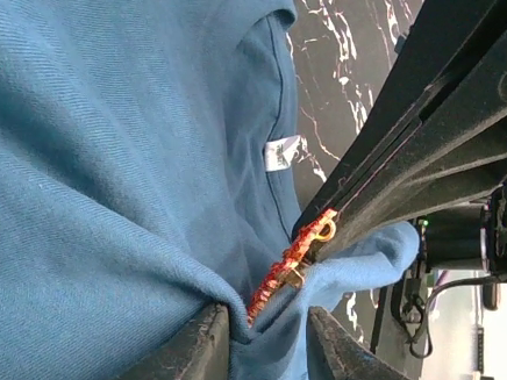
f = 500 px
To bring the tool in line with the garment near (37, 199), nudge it left.
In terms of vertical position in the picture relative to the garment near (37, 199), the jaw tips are further down.
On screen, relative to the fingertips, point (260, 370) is lower.
